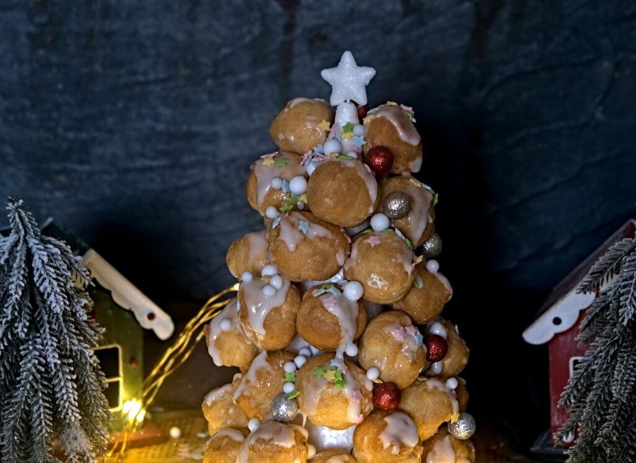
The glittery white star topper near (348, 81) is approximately 1.1 inches in width.
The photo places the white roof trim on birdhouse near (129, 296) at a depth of 29.5 inches.
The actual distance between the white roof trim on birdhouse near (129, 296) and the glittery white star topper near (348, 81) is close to 8.9 inches.
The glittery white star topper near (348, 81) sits 25.0 inches from the camera.
